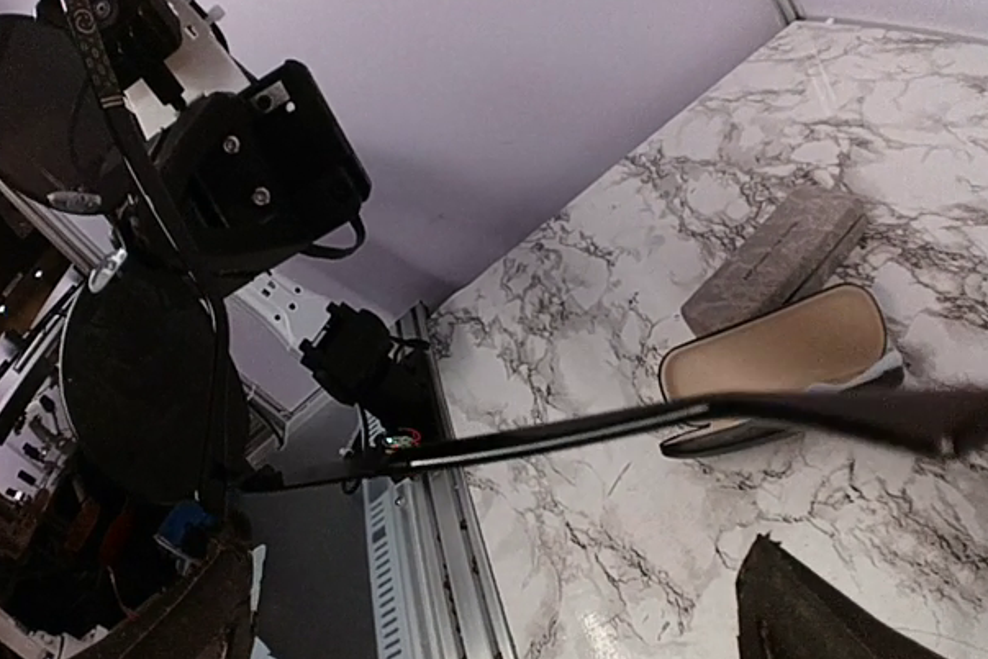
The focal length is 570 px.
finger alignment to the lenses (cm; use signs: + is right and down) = (-7.3, -2.9)
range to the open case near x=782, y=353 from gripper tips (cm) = 30.9
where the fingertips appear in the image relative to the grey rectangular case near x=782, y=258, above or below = below
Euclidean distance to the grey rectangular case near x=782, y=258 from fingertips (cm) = 36.6
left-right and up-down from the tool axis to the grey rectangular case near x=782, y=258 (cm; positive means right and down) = (21.6, 4.8)
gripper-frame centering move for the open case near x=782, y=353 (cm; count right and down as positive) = (19.2, 8.9)
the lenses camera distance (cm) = 10.1
